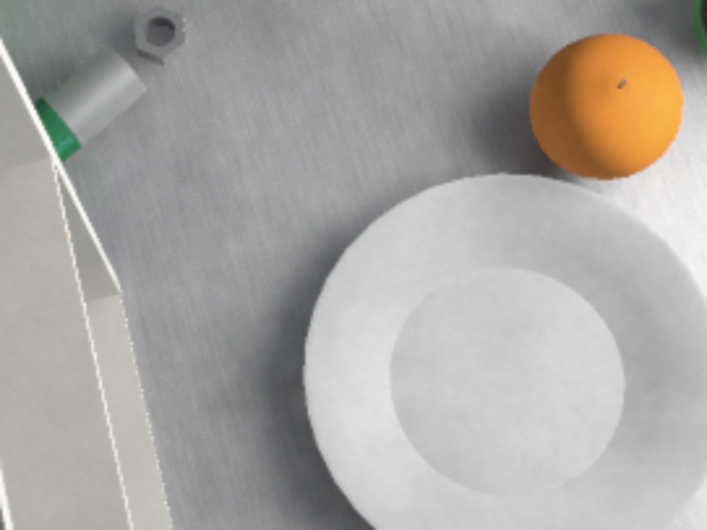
Input: How far is point [259, 244] to the battery at [87, 100]? Tell me briefly.
Output: Roughly 11.4 cm.
Input: How far is it from point [536, 238] over to point [136, 1]? Tell me briefly.
Output: About 24.1 cm apart.
Input: What's the z-distance of point [136, 1] from the camera? Tell me briefly.
Output: 83.1 cm or so.
Input: When you look at this photo, can you tell me which of the two, point [22, 526] or point [272, 155], is positioned farther away from the camera that took it? Tell me briefly.
Output: My answer is point [272, 155].
Input: Give the 3D distance separating point [272, 155] and point [583, 499]. Tell me briefly.
Output: Best guess: 22.8 cm.
Input: How much distance separates the camera from the battery at [87, 100]? Tell me briefly.
Output: Maybe 78.5 cm.
Input: Report the depth value at point [583, 499]. Tell me briefly.
Output: Point [583, 499] sits about 78.5 cm away.
Input: Tell me the distance from the viewpoint to point [676, 502]. Tell me briefly.
Output: I'd say 77.2 cm.
